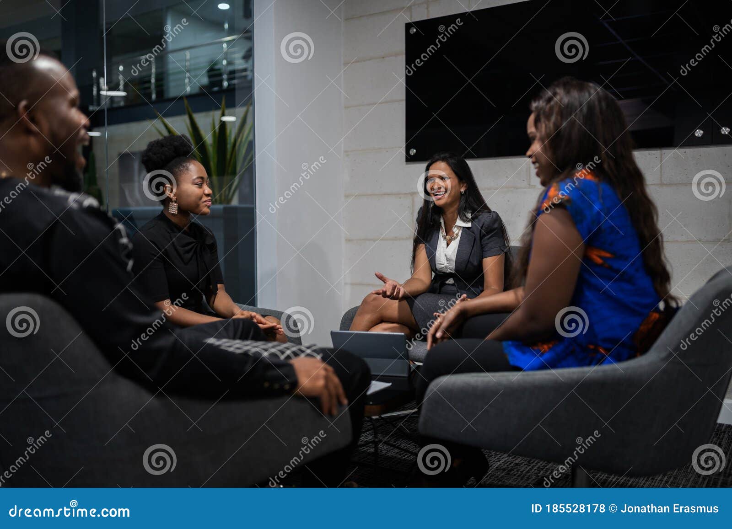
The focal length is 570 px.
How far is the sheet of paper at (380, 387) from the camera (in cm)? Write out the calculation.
Opposite edges: (366, 393), (391, 383)
True size ≈ 8.7 cm
Size in the image = sqrt((391 - 366)^2 + (393 - 383)^2) = 27 px
Distance = focal length * true size / size in the image = 570 * 8.7 / 27 = 183.7 cm
